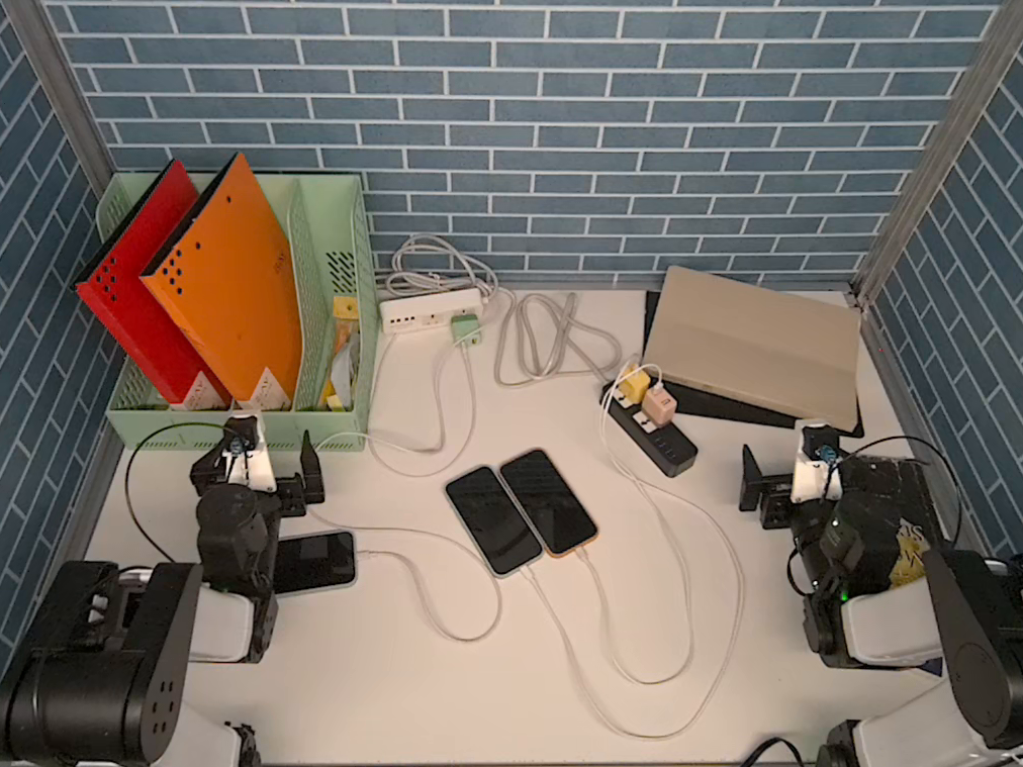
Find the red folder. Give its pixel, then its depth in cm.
(116, 285), 84.0 cm
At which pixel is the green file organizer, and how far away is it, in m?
(121, 197), 1.002 m
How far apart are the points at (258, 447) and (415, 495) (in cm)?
26.8
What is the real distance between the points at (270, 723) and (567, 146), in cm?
82.1
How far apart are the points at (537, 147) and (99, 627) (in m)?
0.81
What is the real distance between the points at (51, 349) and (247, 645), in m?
0.53
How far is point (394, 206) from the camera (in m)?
1.15
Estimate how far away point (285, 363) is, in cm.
103.6
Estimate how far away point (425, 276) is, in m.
1.21
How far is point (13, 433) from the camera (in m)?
0.90
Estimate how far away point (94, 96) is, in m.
1.00
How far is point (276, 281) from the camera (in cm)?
102.4
